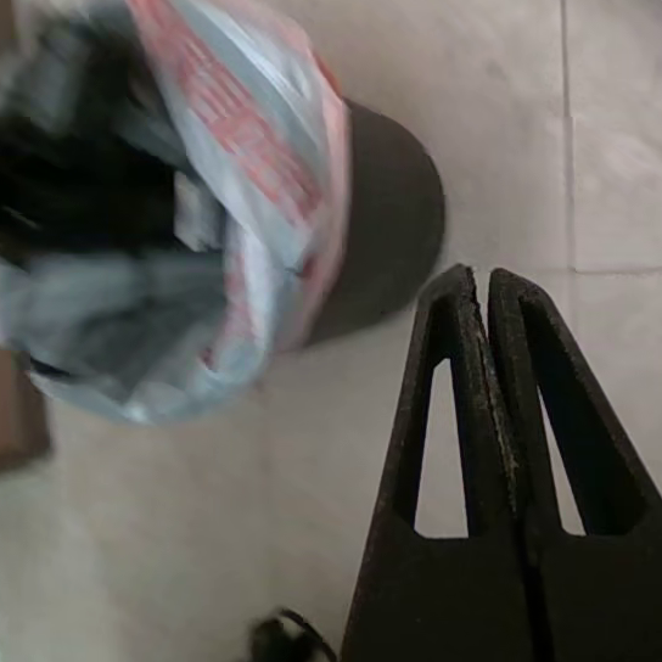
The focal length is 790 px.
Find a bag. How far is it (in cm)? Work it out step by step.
Position in the image: (146, 335)
Opposite edges: (82, 405), (277, 15)
Size in the image = sqrt((277 - 82)^2 + (405 - 15)^2) = 436 px
Real size ≈ 26.2 cm
Depth = focal length * real size / size in the image = 790 * 26.2 / 436 = 47.5 cm
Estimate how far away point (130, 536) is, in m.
0.849
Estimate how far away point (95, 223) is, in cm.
43.3
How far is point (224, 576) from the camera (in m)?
0.797
